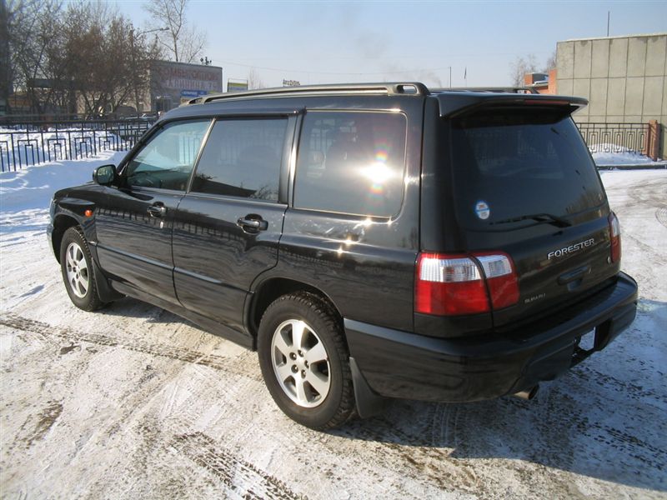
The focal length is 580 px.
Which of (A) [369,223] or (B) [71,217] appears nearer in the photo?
(A) [369,223]

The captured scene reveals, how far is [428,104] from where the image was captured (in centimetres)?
273

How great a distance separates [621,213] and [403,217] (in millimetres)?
8007

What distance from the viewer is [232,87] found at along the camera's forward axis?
62438mm

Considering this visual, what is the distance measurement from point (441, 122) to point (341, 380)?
1.38 metres

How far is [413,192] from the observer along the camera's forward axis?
2.68m

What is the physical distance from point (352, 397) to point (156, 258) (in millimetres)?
1965

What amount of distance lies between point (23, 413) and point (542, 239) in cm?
318

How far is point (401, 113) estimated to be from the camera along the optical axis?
280cm

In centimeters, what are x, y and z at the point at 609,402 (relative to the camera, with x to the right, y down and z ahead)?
(165, 91, 346)

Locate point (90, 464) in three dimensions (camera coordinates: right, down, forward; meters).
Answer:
(-1.26, 1.12, 3.00)

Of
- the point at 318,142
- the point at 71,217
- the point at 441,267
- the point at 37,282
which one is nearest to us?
the point at 441,267

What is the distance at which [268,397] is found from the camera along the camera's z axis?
144 inches

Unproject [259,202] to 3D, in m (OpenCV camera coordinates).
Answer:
(-0.44, -0.29, 3.44)

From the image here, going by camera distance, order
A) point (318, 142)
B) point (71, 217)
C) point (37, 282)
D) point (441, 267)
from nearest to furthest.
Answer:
point (441, 267) → point (318, 142) → point (71, 217) → point (37, 282)

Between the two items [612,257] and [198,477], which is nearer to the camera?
[198,477]

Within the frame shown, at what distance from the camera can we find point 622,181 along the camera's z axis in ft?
46.6

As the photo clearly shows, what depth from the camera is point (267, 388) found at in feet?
12.2

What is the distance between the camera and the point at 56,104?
118ft

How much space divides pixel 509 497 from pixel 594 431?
81cm

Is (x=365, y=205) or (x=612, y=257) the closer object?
(x=365, y=205)

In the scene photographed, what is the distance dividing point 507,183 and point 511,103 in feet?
1.30

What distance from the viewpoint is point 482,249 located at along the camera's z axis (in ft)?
8.59
